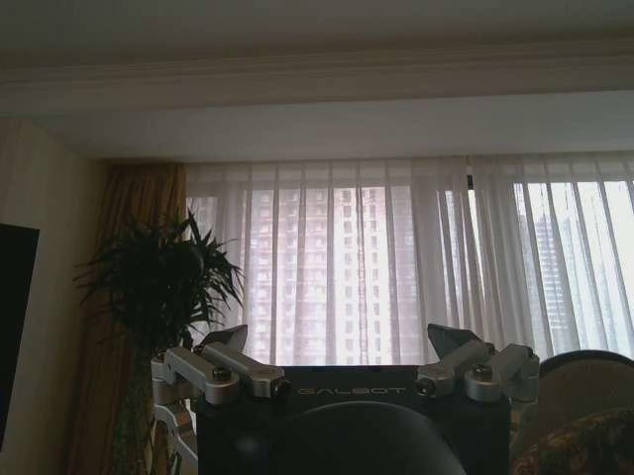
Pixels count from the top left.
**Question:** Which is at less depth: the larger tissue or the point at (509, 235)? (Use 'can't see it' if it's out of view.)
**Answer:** can't see it

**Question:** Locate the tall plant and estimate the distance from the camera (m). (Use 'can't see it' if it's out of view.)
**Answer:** (164, 286), 1.71m

